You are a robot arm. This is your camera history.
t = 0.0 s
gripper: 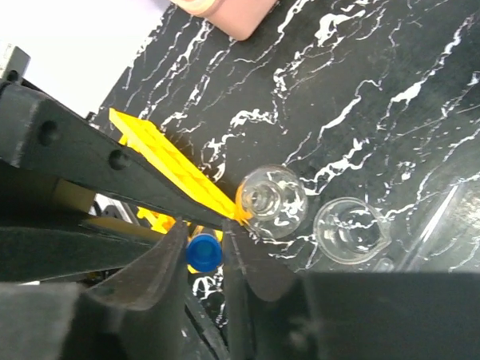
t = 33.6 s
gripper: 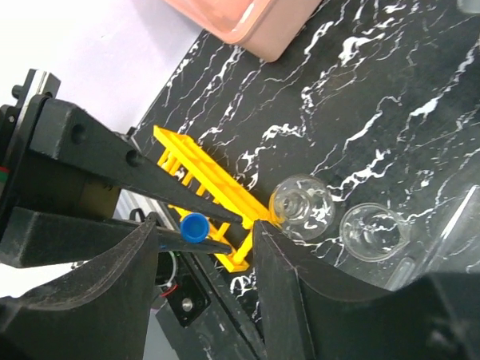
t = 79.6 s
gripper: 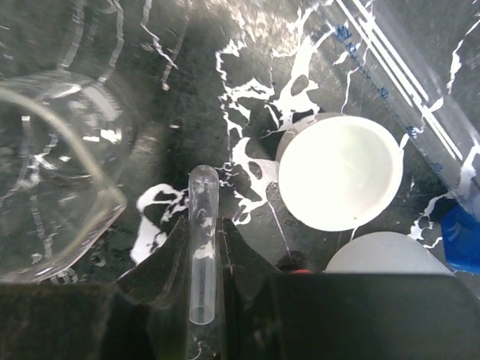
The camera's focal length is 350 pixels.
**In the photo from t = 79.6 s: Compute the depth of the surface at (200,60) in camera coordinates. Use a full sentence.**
From the look of it, the surface at (200,60) is 14.5 cm from the camera.

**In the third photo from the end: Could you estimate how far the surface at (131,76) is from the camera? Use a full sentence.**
From the look of it, the surface at (131,76) is 57.4 cm from the camera.

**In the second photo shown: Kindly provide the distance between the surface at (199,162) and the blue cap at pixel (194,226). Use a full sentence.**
The Euclidean distance from the surface at (199,162) to the blue cap at pixel (194,226) measures 36.5 cm.

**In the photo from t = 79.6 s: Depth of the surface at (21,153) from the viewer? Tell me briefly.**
The surface at (21,153) is at a depth of 15.0 cm.

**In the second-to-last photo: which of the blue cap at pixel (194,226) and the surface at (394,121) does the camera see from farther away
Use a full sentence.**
Checking the blue cap at pixel (194,226) against the surface at (394,121), the farther from the camera turns out to be the surface at (394,121).

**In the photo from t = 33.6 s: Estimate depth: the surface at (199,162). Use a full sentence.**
The z-distance from the camera to the surface at (199,162) is 51.5 cm.

